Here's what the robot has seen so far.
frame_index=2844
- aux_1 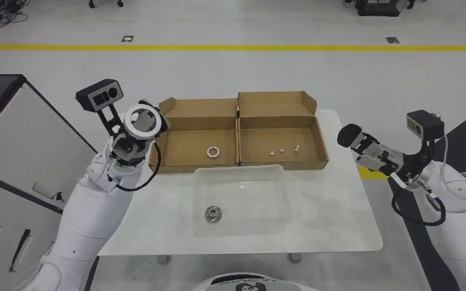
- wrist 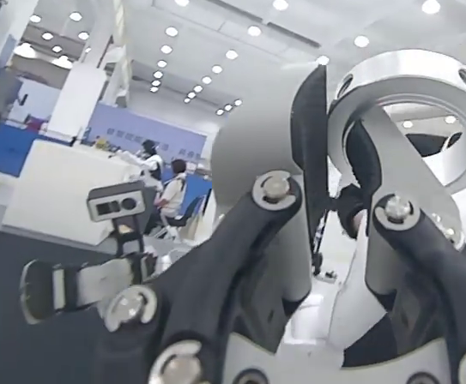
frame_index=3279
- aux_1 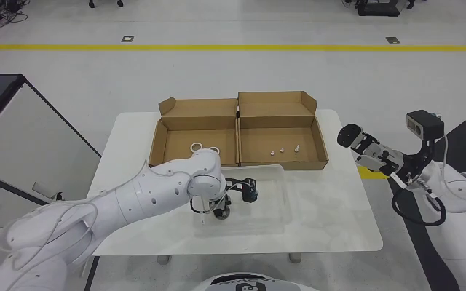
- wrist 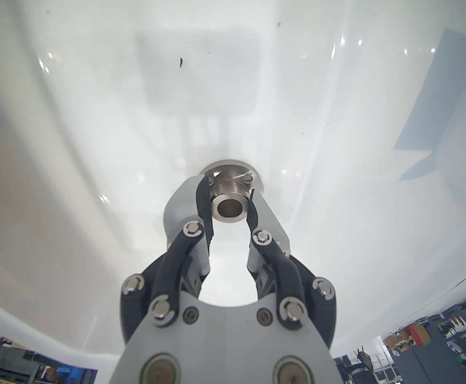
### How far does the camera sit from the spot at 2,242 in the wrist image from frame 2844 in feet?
Approx. 4.0 ft

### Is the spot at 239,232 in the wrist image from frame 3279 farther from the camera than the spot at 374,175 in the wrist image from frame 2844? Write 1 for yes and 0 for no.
1

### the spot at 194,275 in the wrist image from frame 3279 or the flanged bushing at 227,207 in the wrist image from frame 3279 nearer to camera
The spot at 194,275 in the wrist image from frame 3279

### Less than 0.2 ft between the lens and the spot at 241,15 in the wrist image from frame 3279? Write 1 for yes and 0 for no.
0

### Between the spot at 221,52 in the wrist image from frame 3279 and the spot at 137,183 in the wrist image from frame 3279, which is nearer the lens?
The spot at 221,52 in the wrist image from frame 3279

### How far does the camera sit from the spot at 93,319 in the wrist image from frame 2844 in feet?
Approx. 4.2 ft

